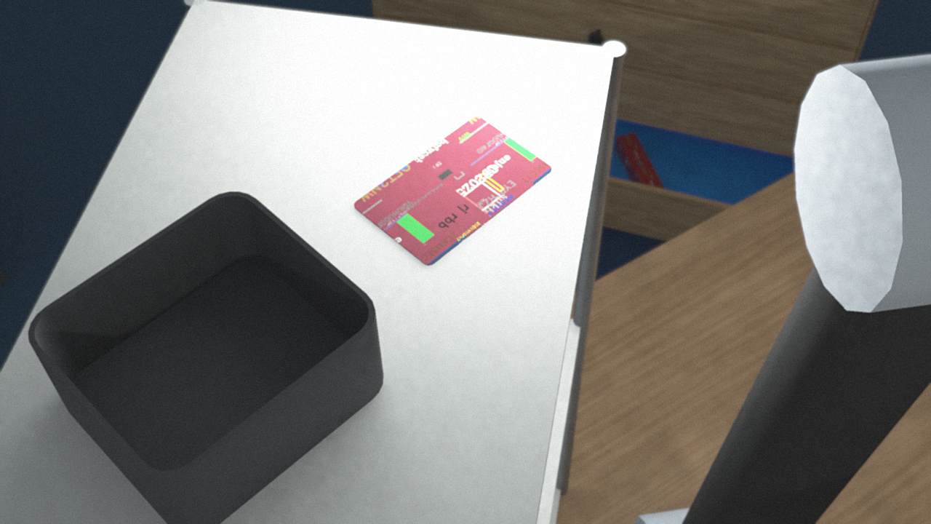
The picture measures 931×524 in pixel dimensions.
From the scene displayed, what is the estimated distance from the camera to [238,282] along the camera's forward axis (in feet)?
1.687

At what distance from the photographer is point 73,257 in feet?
1.733

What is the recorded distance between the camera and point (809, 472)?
58.4cm

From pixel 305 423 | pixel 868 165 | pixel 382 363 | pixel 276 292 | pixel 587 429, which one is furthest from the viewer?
pixel 587 429

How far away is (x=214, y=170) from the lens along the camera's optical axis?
56.1 centimetres

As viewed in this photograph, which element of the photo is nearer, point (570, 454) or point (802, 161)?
point (802, 161)

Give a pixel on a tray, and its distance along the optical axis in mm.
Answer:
(212, 356), 490 mm

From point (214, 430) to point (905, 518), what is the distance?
744mm

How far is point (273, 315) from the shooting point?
50.3cm

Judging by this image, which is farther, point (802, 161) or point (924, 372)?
point (924, 372)

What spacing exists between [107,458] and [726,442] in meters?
0.363

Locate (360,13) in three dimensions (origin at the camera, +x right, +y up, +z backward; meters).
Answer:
(-0.255, 0.602, -2.748)

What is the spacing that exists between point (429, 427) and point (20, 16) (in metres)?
2.608

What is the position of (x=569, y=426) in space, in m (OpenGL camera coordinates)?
(0.085, -0.134, -0.922)

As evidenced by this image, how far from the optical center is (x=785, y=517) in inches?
25.28

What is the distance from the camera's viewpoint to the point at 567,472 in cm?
98.7

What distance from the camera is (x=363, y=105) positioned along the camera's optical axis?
0.588m

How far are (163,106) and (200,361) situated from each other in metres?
0.165
